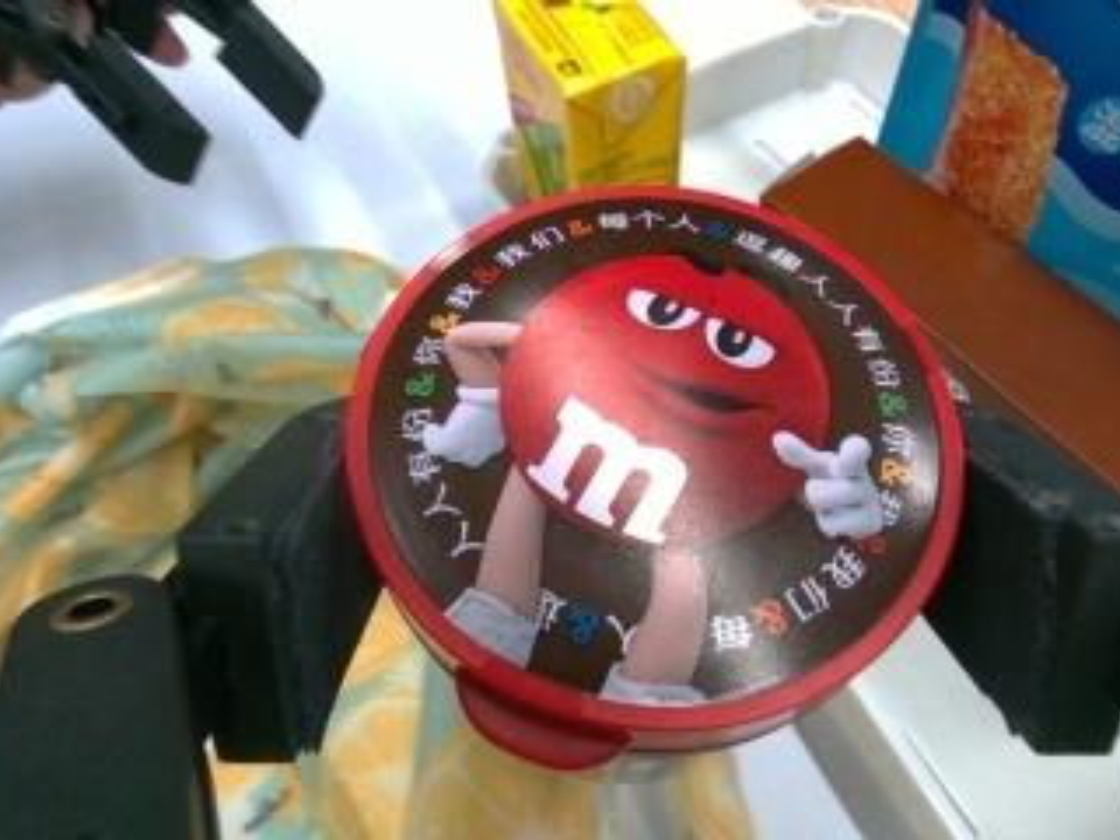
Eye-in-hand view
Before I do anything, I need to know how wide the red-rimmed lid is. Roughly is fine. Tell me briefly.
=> The red-rimmed lid measures 6 cm across.
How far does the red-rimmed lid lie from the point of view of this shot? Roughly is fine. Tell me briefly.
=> The camera sees the red-rimmed lid at a depth of 8 cm.
